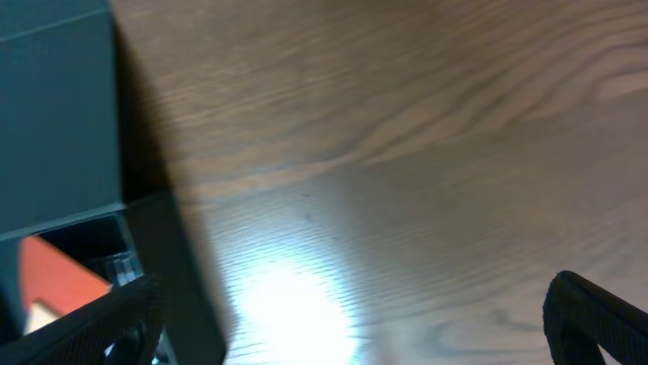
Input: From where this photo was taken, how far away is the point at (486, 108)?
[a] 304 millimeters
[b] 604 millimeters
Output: [a] 304 millimeters
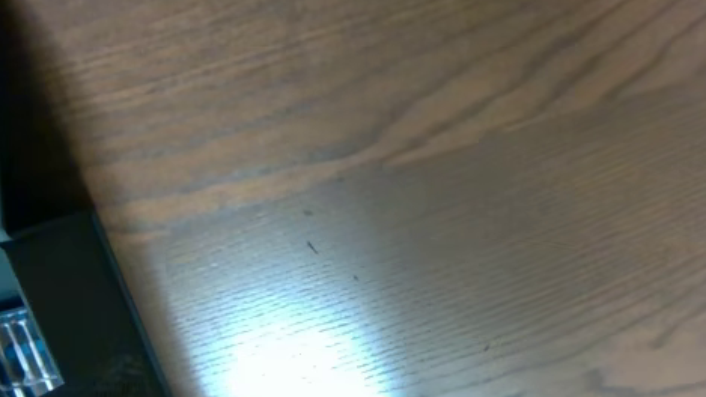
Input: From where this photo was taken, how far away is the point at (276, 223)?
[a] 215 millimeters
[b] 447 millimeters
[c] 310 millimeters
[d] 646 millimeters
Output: [c] 310 millimeters
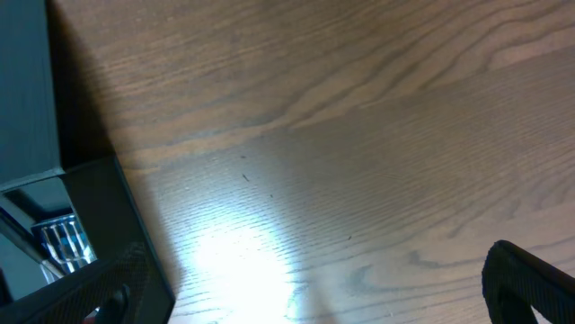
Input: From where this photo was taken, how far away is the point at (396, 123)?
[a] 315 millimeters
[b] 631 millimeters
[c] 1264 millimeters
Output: [a] 315 millimeters
